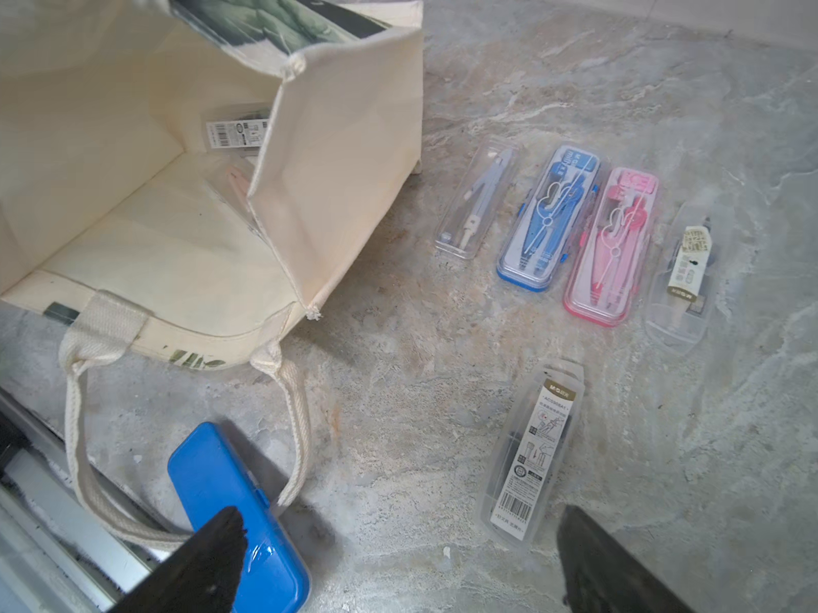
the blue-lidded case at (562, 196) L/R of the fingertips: right
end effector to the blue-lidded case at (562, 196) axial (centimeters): 28
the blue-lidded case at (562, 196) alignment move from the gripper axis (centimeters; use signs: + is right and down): [15, -4]
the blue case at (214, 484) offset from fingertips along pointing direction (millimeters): 123
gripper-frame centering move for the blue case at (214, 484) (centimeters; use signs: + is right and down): [-14, 14]
